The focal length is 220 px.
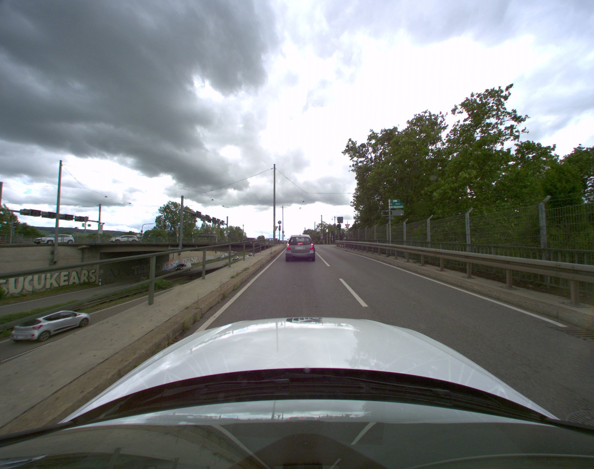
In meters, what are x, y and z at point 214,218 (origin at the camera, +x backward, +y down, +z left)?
(-50.11, -3.18, 19.55)

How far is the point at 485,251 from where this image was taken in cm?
719

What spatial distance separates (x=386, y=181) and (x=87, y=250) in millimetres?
45822

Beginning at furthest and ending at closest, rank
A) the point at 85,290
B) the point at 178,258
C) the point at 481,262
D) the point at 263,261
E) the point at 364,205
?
the point at 178,258
the point at 85,290
the point at 364,205
the point at 263,261
the point at 481,262

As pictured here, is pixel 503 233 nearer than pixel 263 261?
Yes

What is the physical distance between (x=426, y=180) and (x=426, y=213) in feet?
20.1

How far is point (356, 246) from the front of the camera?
23.3 meters

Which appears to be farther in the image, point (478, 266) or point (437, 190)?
point (437, 190)

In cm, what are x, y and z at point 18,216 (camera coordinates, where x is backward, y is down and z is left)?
(-3593, -259, 4575)

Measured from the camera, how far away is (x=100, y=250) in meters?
37.5

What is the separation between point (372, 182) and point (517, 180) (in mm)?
8545

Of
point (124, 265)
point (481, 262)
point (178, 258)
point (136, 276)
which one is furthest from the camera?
point (178, 258)

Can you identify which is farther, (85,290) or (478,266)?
(85,290)

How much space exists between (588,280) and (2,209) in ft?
197

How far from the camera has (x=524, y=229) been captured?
19.8 ft

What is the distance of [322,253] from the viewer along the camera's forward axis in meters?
18.4

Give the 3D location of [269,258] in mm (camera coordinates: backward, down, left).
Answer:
(-13202, 1504, 1902)

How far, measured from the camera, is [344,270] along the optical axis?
934cm

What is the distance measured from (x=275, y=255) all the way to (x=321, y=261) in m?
4.60

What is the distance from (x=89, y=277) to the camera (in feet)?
119

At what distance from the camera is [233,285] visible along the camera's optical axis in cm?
626

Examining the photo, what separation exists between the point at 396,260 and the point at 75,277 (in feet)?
150

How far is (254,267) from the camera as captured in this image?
934 cm
